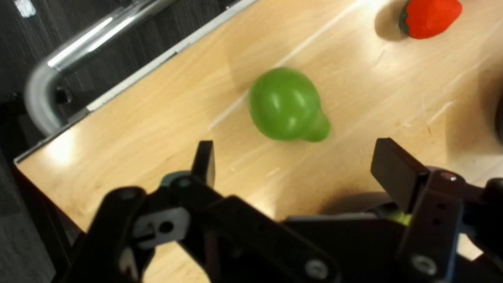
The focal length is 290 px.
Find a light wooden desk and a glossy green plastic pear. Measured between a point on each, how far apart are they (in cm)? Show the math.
Light wooden desk: pixel (177, 114), depth ≈ 28.8 cm
Glossy green plastic pear: pixel (284, 103), depth ≈ 22.9 cm
Gap in the image plane ≈ 10.1 cm
Depth gap = 28.8 - 22.9 = 5.9 cm
Distance = √(gap in the image plane² + depth gap²) = √(10.1² + 5.9²) = 11.7 cm
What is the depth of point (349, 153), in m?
0.325
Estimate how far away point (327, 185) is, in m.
0.329
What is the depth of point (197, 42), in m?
0.276
